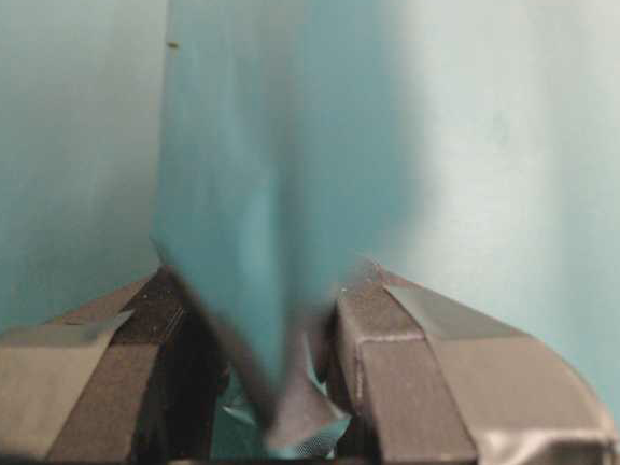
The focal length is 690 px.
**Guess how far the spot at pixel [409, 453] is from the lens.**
Approximately 7.0 cm.

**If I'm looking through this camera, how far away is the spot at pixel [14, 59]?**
Approximately 16.9 cm.

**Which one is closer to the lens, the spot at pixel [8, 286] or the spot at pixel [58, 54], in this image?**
The spot at pixel [8, 286].

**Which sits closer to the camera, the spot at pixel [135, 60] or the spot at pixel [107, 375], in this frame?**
The spot at pixel [107, 375].

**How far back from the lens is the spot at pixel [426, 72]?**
Approximately 18.0 cm.

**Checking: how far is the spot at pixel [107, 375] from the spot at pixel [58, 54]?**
Approximately 11.6 cm.

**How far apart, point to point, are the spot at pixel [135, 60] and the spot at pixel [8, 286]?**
Approximately 6.5 cm.

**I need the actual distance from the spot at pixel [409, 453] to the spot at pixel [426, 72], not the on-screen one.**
Approximately 12.9 cm.

